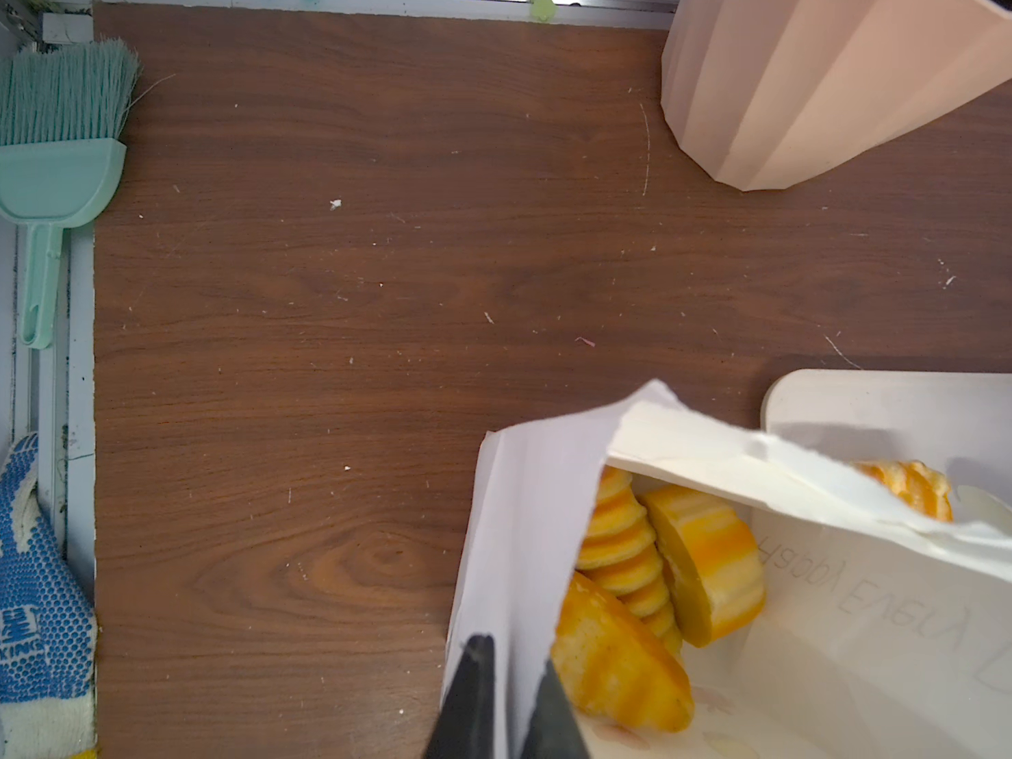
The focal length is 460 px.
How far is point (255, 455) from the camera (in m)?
0.318
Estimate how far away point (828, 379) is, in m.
0.353
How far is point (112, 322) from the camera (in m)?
0.319
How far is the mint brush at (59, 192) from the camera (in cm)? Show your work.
True span ~ 18.5 cm
Endpoints: (53, 323), (66, 46)
Span in the image = sqrt((66 - 53)**2 + (323 - 46)**2) = 277 px
Depth = focal length * true span / span in the image = 460 * 18.5 / 277 = 30.7 cm
